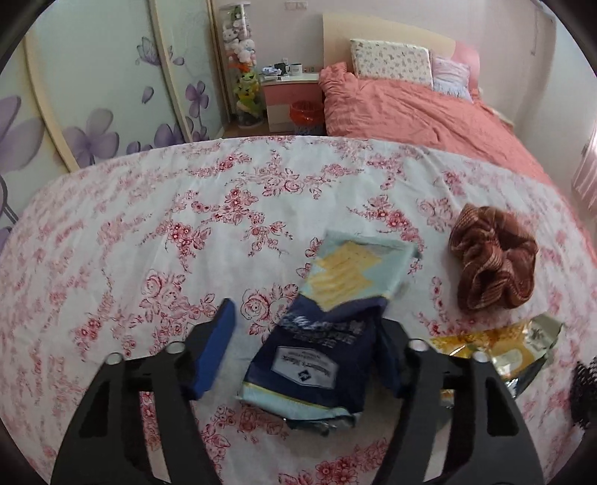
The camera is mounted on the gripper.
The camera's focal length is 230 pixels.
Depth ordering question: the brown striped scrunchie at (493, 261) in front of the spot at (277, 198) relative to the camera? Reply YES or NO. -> YES.
